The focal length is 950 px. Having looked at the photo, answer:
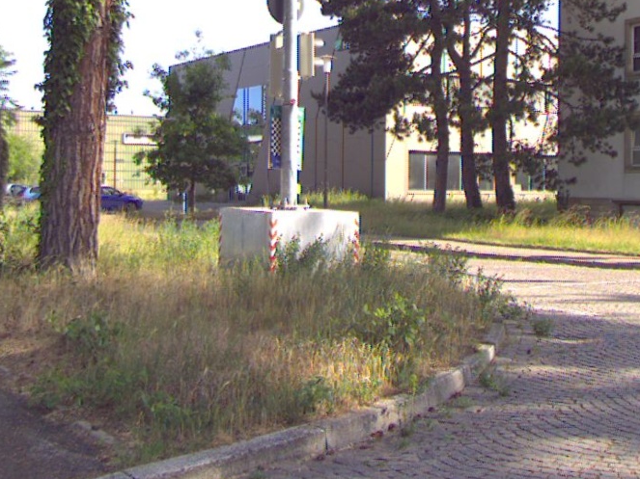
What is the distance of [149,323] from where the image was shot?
26.3ft

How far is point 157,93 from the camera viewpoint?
41211 mm

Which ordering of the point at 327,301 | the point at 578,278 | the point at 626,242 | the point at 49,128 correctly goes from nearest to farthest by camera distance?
1. the point at 327,301
2. the point at 49,128
3. the point at 578,278
4. the point at 626,242

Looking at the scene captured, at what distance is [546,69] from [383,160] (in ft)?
61.1

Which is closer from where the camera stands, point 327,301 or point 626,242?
point 327,301

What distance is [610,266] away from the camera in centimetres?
1699

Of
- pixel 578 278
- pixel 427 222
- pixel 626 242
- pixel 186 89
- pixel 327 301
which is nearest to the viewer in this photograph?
pixel 327 301

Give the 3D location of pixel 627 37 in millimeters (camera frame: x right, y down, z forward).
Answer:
(11910, -7571, 36660)

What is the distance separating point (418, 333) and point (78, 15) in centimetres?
531

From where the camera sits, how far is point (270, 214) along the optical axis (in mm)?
12269

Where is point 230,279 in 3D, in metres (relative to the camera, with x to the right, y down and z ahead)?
(-0.95, 0.39, 10.01)

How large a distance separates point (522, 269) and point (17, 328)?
394 inches

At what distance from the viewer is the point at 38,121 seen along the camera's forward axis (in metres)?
10.8

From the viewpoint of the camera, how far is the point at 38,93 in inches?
429

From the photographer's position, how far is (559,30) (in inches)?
1413

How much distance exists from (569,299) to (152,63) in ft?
101

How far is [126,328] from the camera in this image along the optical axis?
7544 mm

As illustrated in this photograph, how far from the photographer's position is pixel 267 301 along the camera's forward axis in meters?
8.99

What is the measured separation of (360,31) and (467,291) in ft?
84.3

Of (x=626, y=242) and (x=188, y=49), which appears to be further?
(x=188, y=49)

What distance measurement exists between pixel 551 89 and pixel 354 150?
18.6 m

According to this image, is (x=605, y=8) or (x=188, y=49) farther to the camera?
(x=188, y=49)

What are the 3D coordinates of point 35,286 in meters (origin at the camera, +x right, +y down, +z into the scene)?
(-3.02, 0.48, 10.03)
